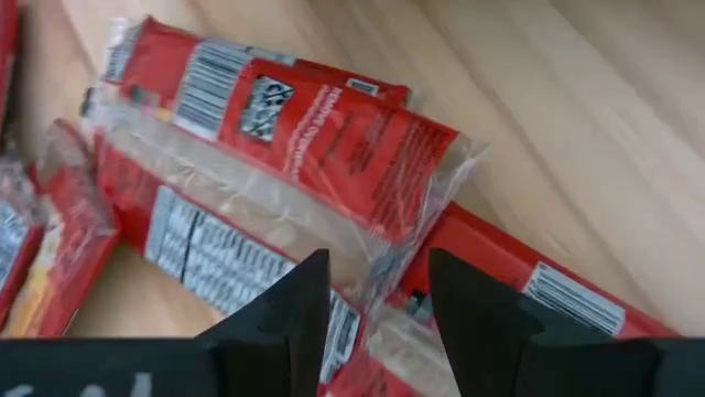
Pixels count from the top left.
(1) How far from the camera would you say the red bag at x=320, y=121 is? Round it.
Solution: 13 cm
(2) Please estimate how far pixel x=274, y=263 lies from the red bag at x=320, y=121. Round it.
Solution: 5 cm
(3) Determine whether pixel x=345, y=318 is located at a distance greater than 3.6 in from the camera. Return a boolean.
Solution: true
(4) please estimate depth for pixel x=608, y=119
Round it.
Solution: 12 cm
